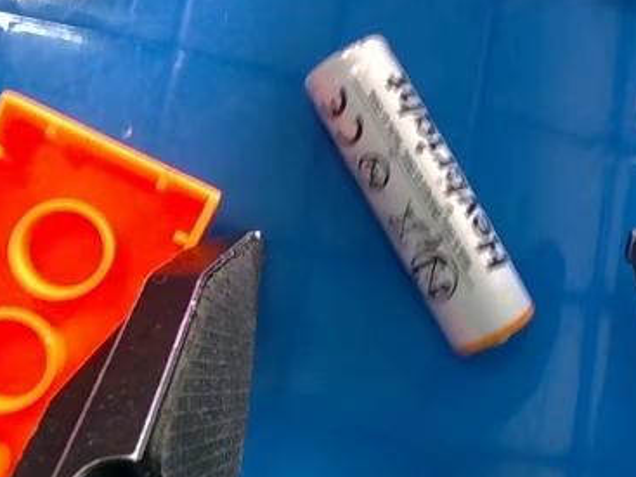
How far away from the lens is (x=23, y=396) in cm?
9.3

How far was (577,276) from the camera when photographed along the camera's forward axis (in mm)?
115

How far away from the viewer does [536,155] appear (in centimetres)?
11.6

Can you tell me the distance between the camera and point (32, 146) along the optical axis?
10.0cm

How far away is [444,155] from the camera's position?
0.105 meters

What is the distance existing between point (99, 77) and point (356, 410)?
2.62 inches

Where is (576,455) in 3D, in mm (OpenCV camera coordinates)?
(42, 36, 111)

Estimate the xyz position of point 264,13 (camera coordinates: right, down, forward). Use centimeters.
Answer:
(-0.9, -3.8, 11.4)

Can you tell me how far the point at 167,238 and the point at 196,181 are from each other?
0.040 ft

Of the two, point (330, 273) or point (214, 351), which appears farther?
point (330, 273)

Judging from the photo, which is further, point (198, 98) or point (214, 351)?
point (198, 98)

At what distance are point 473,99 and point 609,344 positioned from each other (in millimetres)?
47

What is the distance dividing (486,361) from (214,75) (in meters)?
0.065

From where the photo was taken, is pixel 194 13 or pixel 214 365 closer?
pixel 214 365

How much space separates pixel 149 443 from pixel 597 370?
0.081 m

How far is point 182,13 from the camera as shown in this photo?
0.367ft

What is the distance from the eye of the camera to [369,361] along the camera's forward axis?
0.110 metres

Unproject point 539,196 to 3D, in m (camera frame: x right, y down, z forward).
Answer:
(0.038, -0.007, 0.116)

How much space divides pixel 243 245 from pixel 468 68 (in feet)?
0.171

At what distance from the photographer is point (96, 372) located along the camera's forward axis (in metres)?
0.068

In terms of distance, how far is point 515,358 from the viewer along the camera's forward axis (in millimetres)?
112
